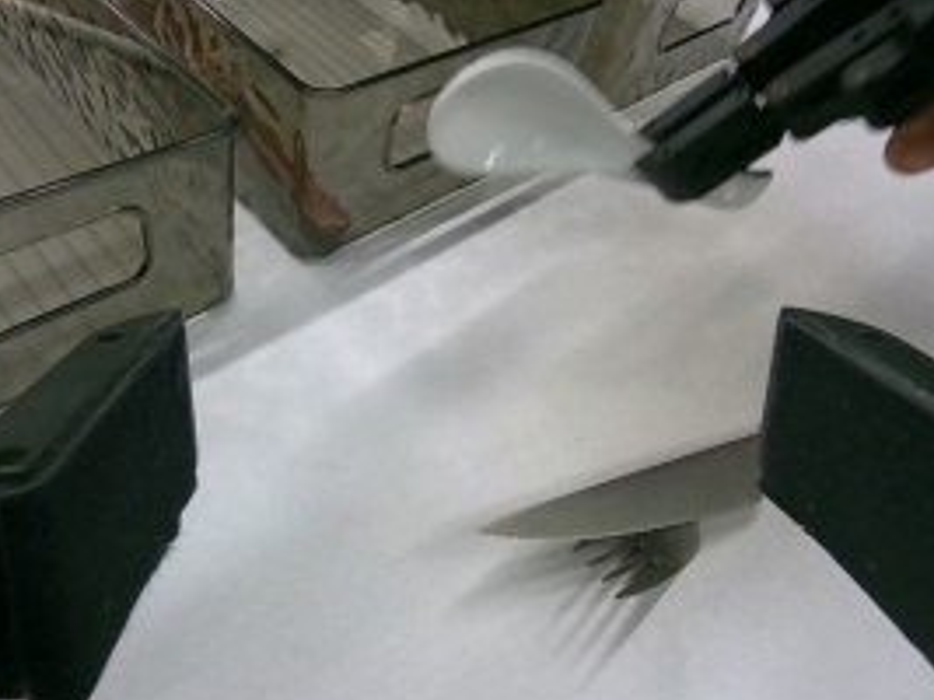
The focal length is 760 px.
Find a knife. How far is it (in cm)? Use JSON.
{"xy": [701, 484], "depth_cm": 23.6}
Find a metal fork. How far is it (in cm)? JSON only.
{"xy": [645, 558], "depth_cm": 23.2}
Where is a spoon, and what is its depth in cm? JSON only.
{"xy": [526, 120], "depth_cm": 23.6}
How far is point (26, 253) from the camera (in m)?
0.272
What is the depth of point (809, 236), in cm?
35.6
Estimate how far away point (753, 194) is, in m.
0.292
